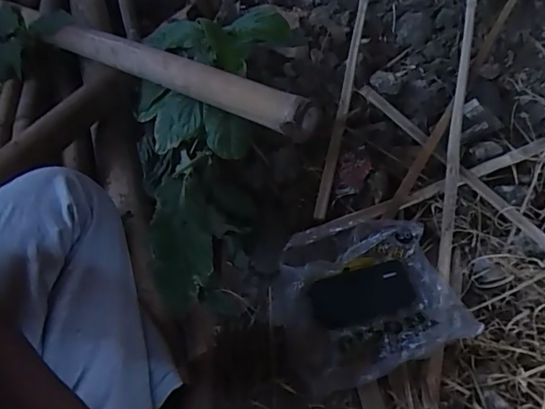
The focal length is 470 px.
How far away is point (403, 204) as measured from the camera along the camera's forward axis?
0.878m

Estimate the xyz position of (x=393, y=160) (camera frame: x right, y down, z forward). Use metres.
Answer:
(0.242, -0.089, 0.940)

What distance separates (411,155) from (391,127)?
77 mm

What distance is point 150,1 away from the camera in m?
1.127

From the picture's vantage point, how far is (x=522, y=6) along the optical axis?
3.805ft

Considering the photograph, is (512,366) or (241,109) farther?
(512,366)

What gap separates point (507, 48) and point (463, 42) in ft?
0.364

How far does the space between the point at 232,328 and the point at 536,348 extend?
486 mm

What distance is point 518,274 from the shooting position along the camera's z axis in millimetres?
821

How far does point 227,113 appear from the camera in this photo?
68.2cm

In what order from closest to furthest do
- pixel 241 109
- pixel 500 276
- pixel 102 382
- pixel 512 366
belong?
1. pixel 102 382
2. pixel 241 109
3. pixel 512 366
4. pixel 500 276

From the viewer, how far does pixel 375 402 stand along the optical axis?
678 millimetres

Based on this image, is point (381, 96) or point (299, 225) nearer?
point (299, 225)

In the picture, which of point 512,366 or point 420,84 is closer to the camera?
point 512,366

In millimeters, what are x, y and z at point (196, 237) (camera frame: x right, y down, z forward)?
(-108, 46, 664)

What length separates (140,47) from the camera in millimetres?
745

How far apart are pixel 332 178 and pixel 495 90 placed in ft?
1.518

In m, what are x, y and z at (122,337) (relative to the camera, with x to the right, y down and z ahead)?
(-0.168, 0.149, 0.525)

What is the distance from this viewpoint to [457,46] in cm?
110.9

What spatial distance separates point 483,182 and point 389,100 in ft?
0.886

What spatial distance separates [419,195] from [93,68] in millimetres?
669

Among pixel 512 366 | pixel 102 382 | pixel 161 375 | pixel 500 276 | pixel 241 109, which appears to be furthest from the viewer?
pixel 500 276

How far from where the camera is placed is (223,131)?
0.676m
